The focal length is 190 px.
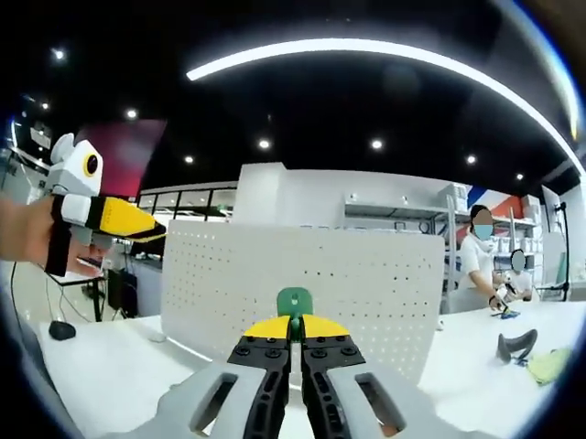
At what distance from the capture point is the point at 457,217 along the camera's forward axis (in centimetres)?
204.9

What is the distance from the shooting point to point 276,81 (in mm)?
1835

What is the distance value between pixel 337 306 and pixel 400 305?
130mm

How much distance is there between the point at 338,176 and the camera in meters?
2.971

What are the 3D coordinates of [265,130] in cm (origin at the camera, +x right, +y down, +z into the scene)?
(-47.7, -149.1, 271.2)

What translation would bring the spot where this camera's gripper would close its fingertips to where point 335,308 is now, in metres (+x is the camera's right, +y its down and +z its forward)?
(0.066, 0.105, 0.221)

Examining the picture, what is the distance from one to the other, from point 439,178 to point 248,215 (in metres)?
3.411

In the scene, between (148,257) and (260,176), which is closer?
(148,257)

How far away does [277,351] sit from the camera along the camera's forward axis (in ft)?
0.216

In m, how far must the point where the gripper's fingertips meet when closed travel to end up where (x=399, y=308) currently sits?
0.294

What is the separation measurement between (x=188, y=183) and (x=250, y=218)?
268.2cm

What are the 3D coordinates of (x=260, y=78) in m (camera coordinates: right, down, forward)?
(-0.422, -1.772, 1.783)

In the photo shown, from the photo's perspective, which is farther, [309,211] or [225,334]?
[309,211]

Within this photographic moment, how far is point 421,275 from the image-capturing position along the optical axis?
32.2 centimetres

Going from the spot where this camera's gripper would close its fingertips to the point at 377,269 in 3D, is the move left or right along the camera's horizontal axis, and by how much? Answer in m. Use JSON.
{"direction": "right", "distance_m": 0.147}

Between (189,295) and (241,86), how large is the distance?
8.166 ft

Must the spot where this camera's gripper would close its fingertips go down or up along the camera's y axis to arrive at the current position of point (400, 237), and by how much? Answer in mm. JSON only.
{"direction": "up", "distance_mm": 34}

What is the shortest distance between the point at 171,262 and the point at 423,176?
3631mm

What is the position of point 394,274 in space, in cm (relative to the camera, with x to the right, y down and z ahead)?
(19.2, 9.5, 33.7)

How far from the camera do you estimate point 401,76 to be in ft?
4.541

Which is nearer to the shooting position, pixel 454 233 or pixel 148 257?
pixel 454 233

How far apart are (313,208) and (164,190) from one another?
14.060ft

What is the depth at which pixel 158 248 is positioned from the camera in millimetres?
2297

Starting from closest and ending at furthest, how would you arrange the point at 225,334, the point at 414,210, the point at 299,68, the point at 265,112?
1. the point at 225,334
2. the point at 299,68
3. the point at 414,210
4. the point at 265,112

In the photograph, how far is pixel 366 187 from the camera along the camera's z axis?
111.76 inches

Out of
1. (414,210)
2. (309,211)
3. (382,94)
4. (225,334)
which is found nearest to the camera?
(225,334)

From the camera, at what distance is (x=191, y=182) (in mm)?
4251
